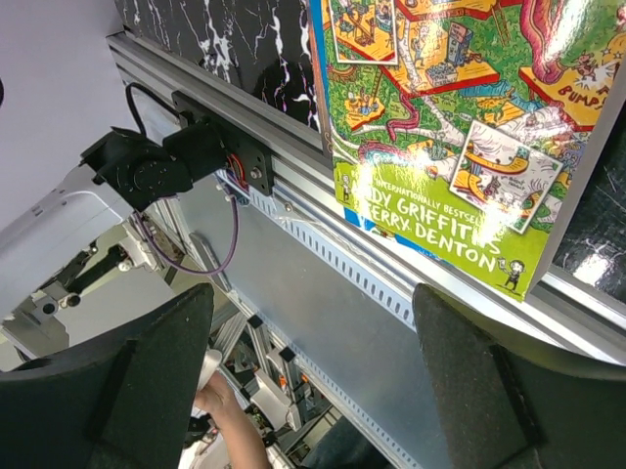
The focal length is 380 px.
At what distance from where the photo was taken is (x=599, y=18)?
108 millimetres

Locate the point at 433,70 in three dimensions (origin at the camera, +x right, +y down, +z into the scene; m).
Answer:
(0.048, -0.069, 0.157)

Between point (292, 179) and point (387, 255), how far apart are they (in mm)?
134

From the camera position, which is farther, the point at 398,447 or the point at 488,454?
the point at 398,447

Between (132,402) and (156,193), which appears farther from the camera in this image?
(156,193)

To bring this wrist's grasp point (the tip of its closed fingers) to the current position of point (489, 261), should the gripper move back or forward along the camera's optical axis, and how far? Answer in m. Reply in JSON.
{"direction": "forward", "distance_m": 0.038}

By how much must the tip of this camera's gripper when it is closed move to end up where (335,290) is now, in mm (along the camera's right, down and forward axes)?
(26, 47, 337)

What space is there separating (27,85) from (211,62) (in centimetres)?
36.0

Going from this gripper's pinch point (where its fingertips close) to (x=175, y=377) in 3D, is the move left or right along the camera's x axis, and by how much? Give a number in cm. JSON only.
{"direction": "left", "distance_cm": 3.8}

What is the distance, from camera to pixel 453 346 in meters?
0.105

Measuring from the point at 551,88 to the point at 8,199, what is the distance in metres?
0.778

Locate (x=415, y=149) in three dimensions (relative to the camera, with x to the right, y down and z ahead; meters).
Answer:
(0.048, -0.043, 0.186)

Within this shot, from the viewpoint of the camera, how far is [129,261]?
1.375 metres

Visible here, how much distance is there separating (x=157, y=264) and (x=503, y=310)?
1.365 meters

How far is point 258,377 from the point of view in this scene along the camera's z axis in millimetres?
1011

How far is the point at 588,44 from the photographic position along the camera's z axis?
0.370ft

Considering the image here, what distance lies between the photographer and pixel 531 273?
0.561 ft

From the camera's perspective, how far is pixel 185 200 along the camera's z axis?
77.9cm

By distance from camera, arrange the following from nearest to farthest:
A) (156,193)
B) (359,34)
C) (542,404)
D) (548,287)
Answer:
(542,404) → (359,34) → (548,287) → (156,193)

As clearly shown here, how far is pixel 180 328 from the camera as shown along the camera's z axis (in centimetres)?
11.0

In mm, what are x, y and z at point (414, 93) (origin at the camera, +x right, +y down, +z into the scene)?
(43, -65, 169)

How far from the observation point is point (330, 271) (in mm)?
469

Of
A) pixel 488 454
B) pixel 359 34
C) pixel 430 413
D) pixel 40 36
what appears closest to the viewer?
pixel 488 454

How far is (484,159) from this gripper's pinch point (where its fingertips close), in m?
0.090

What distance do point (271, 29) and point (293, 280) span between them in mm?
348

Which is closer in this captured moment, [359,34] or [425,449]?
[359,34]

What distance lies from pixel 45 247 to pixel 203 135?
0.203 m
